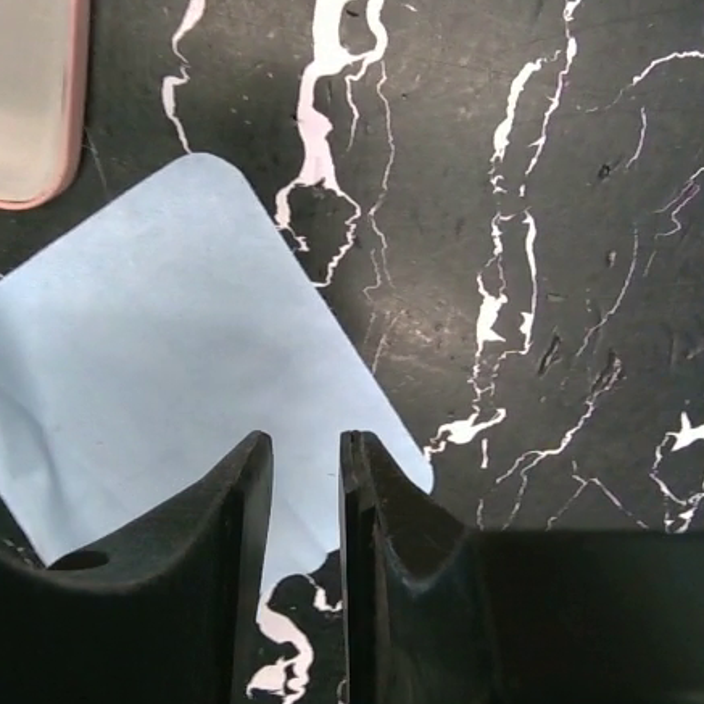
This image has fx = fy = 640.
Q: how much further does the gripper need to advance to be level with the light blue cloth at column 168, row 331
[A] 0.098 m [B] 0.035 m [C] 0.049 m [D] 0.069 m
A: C
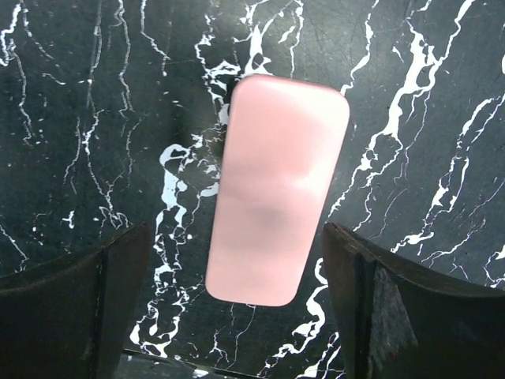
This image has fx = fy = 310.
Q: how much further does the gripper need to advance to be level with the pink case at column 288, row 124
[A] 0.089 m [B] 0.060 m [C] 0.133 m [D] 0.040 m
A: B
